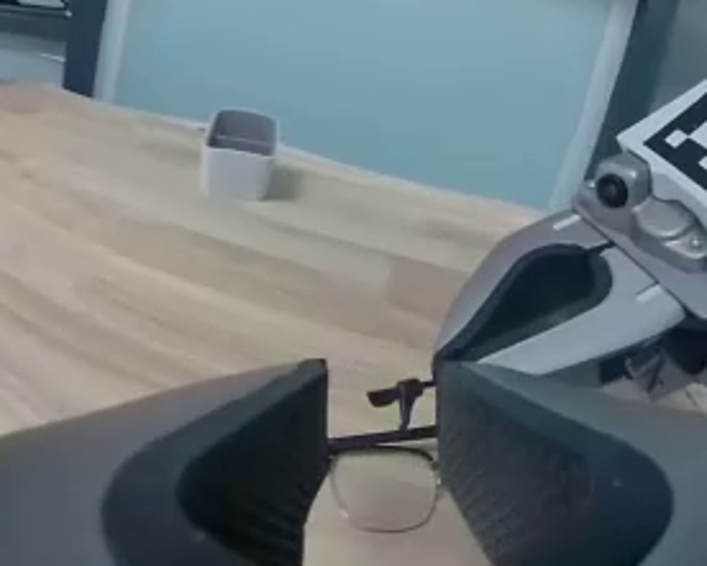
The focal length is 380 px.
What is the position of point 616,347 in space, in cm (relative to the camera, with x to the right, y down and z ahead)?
(10.3, 3.0, 13.9)

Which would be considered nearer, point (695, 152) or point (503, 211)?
point (695, 152)

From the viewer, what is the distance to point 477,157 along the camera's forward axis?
42.34 inches

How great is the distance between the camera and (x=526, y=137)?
1.022 metres

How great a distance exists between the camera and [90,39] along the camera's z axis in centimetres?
100.7

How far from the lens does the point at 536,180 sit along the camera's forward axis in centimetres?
108.3

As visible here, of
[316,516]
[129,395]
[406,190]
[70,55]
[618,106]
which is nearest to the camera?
[316,516]

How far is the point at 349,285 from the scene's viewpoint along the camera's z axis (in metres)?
0.365

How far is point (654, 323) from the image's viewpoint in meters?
0.135

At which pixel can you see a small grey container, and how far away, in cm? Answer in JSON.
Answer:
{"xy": [242, 152], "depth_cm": 43.9}

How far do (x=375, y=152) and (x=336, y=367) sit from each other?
95.9 centimetres

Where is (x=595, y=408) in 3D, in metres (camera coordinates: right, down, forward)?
(0.046, 0.026, 0.069)

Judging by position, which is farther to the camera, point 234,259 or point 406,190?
point 406,190

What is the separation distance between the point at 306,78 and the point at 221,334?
3.276 feet

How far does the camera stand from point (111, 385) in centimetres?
21.1

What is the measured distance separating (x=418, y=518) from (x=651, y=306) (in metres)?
0.149

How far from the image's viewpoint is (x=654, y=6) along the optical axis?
694 millimetres

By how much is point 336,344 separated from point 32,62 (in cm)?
176.5

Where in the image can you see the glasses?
(385, 490)
